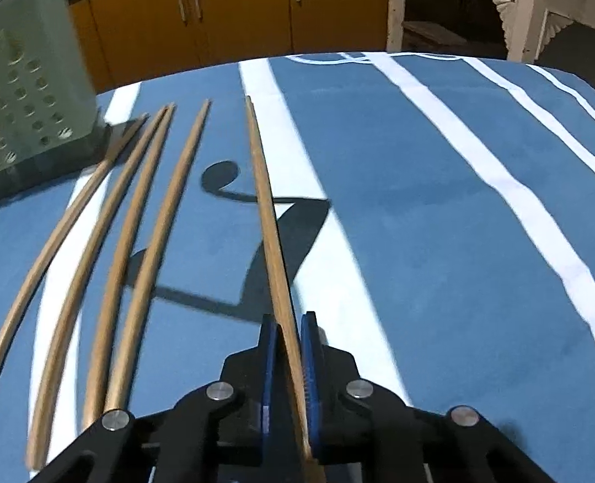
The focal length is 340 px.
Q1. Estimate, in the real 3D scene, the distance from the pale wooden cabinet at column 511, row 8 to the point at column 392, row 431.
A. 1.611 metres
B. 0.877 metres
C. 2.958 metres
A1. B

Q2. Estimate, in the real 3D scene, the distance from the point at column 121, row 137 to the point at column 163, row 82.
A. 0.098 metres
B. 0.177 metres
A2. A

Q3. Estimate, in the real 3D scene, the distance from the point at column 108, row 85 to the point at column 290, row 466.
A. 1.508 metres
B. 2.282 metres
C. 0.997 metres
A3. A

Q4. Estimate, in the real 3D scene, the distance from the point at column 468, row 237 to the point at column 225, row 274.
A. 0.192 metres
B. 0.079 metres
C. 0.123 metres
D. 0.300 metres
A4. C

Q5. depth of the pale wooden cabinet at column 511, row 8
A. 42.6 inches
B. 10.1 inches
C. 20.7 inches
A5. C

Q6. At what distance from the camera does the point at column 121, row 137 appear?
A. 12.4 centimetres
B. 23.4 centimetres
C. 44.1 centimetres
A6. B

